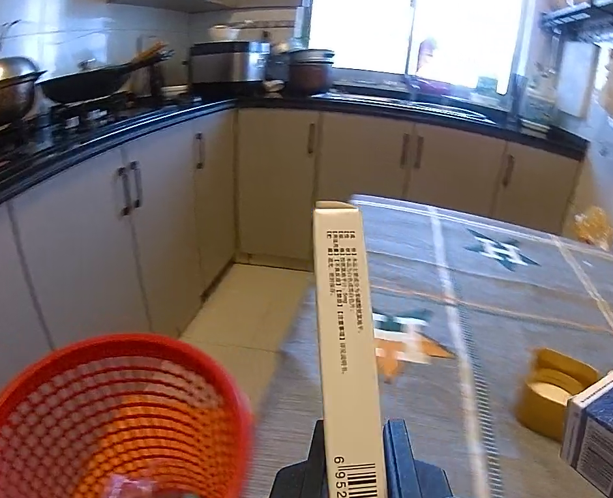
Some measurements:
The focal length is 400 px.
- Estimate the camera's range to the spot at pixel column 483, row 337.
- ~0.32 m
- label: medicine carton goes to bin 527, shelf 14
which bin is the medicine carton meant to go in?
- bin 527
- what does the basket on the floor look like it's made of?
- it looks like it's made of plastic.
- How far back from the lens is the flat white medicine box seen at column 347, row 364?
- ~0.09 m
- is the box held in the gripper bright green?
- no, it's a pale cream colour
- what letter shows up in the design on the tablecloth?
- a white letter h
- What's the z-distance of the spot at pixel column 405, row 61 from the camera?
- ~1.93 m
